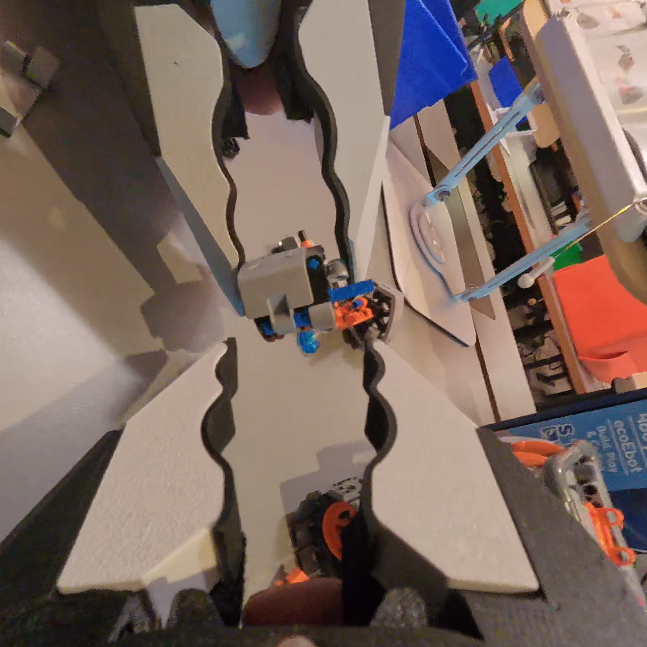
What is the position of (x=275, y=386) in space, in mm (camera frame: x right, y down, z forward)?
(-27, 37, 223)

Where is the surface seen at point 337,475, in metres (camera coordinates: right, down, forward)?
(0.008, 0.092, 0.231)

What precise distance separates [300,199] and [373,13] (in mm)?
173

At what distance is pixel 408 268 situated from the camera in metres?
0.415

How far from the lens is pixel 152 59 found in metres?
0.141

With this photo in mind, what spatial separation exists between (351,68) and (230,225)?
6.6 cm

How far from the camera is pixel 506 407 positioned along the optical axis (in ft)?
1.647

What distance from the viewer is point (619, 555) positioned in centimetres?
17.0

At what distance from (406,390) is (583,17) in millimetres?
467

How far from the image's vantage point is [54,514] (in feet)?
0.212

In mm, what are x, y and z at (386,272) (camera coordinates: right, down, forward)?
(56, -41, 385)

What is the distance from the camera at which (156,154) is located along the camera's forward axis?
0.480ft

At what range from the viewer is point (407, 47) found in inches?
15.70

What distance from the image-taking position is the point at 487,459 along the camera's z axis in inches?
3.28

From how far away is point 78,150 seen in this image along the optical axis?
19.0 cm
